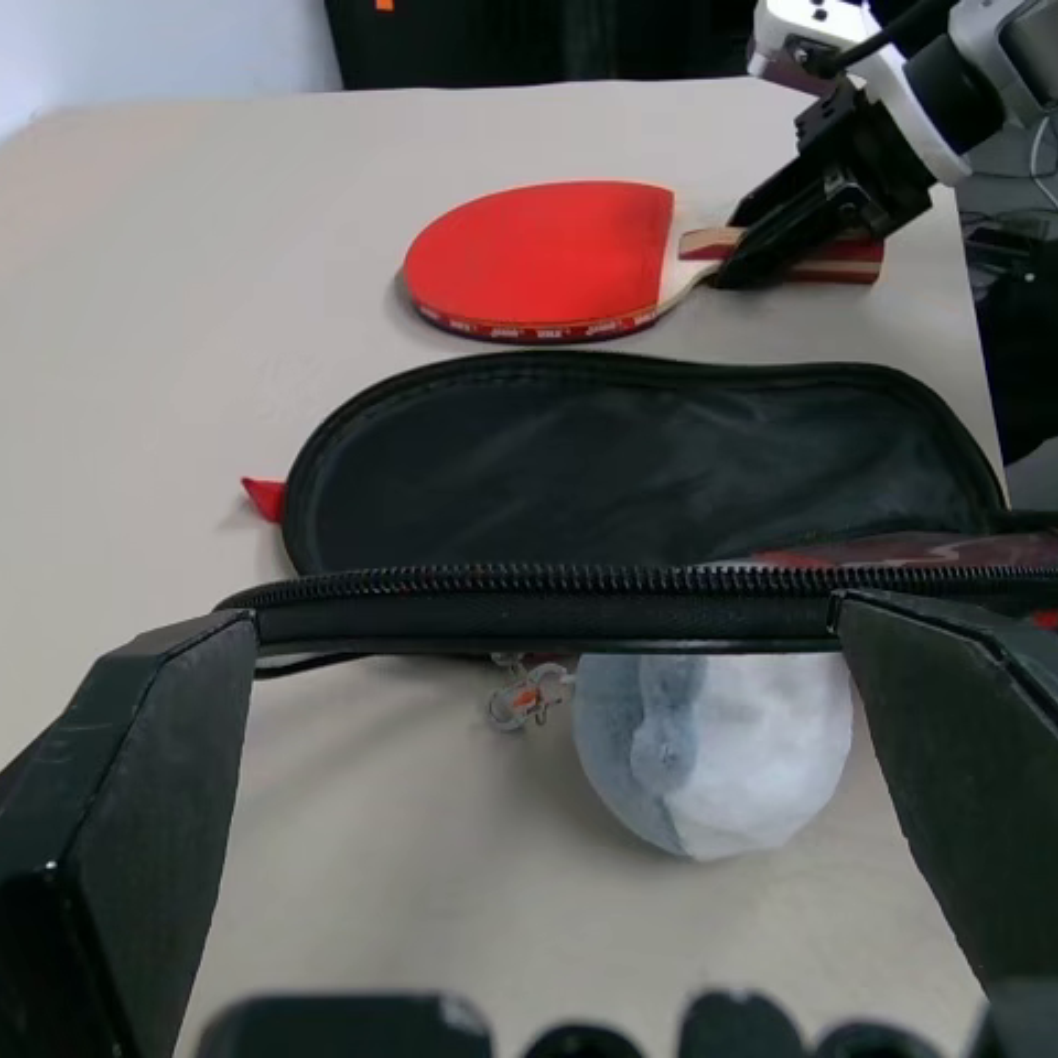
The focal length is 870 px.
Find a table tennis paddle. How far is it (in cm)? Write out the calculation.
Position in the image: (576, 281)
Edges: (404, 274), (730, 249)
Apparent size = sqrt((730 - 404)^2 + (274 - 249)^2) = 327 px
Actual size: about 16.4 cm
Distance = focal length * actual size / apparent size = 870 * 16.4 / 327 = 43.6 cm
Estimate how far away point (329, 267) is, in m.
0.480
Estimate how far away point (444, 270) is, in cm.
45.4
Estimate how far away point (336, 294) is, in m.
0.460
